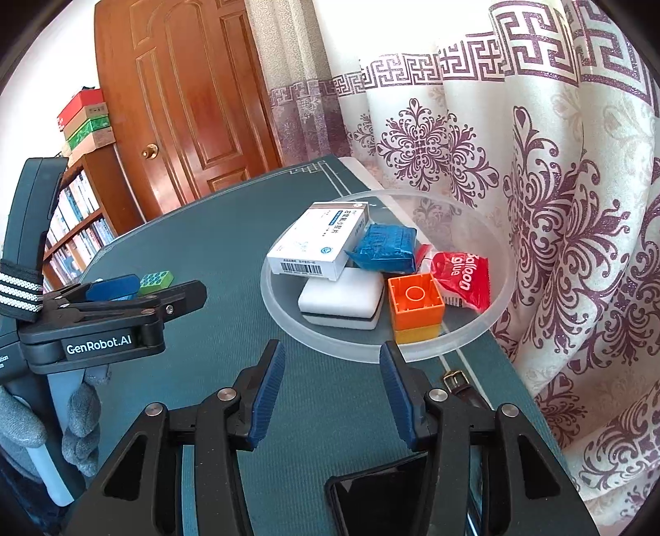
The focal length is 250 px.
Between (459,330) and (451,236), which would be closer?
(459,330)

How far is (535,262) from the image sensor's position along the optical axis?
0.127m

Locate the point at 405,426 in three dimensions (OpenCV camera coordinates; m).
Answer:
(0.024, 0.047, 0.069)

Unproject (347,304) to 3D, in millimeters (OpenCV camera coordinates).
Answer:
(12, 18, 182)

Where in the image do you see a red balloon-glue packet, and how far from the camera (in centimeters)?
(464, 276), 17.7 centimeters

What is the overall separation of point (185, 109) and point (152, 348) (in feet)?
3.739

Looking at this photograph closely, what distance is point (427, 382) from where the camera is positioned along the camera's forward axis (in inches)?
3.25

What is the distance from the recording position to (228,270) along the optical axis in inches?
11.74

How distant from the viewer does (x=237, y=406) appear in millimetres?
72

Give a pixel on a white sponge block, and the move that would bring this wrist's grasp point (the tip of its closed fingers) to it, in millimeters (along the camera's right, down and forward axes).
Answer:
[340, 298], offset (6, -22, 57)

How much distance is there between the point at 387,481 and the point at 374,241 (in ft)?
0.560

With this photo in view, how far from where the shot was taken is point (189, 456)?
13.4cm

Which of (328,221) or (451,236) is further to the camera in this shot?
(451,236)

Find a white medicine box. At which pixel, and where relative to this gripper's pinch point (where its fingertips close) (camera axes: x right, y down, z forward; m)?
[318, 243], offset (-0.012, -0.066, 0.079)

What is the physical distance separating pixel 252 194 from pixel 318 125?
0.243m

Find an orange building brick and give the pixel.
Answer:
(415,298)

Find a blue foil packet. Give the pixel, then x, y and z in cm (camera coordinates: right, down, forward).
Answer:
(382, 245), at (4.0, -2.6, 19.3)

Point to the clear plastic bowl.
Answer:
(285, 326)

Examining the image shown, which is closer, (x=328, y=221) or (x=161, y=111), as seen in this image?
(x=328, y=221)

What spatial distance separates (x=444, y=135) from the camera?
29.7 cm

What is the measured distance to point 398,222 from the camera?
29.9 centimetres

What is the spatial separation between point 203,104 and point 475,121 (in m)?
1.065

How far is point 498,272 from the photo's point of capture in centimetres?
17.6
